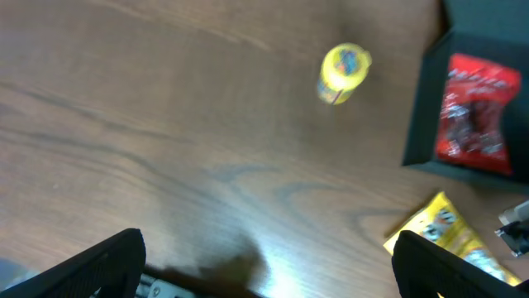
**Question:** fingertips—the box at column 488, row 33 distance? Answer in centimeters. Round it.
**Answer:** roughly 42 centimetres

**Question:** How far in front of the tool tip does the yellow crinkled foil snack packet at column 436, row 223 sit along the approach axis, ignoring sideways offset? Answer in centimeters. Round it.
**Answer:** roughly 22 centimetres

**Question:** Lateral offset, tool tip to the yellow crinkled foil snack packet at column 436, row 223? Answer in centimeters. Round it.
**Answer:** right 24 centimetres

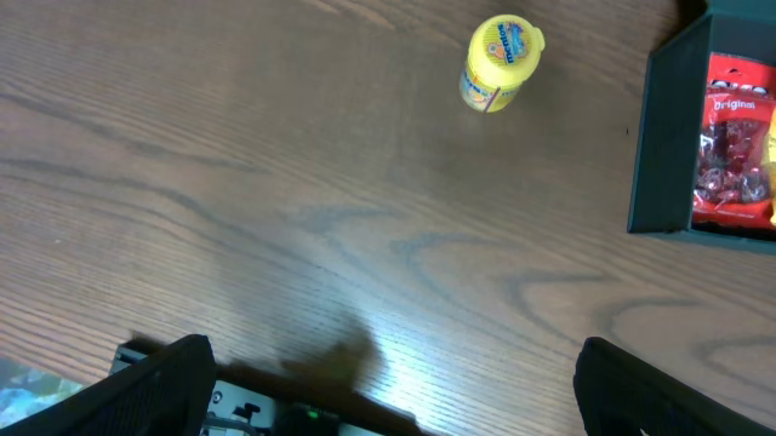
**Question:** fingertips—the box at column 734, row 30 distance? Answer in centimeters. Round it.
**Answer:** roughly 42 centimetres

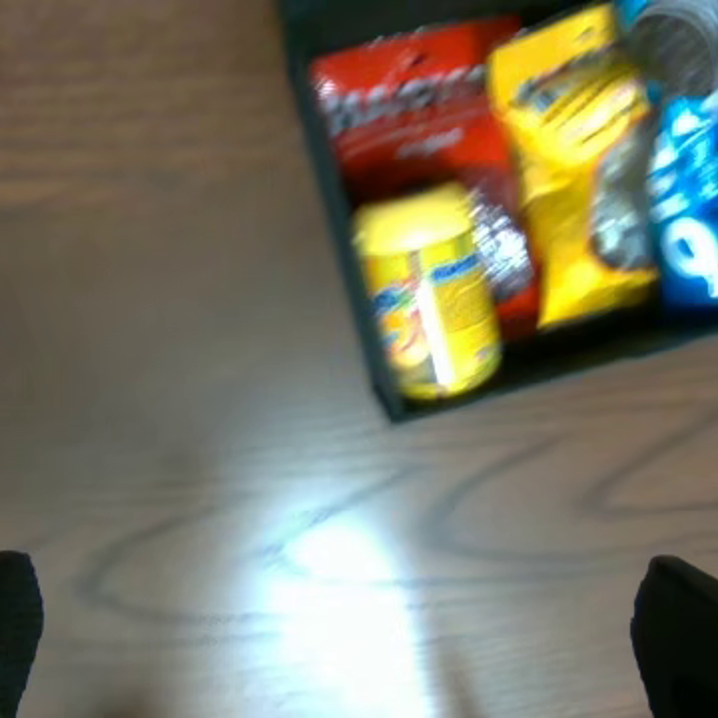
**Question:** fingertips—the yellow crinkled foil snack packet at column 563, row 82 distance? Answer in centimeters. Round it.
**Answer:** roughly 29 centimetres

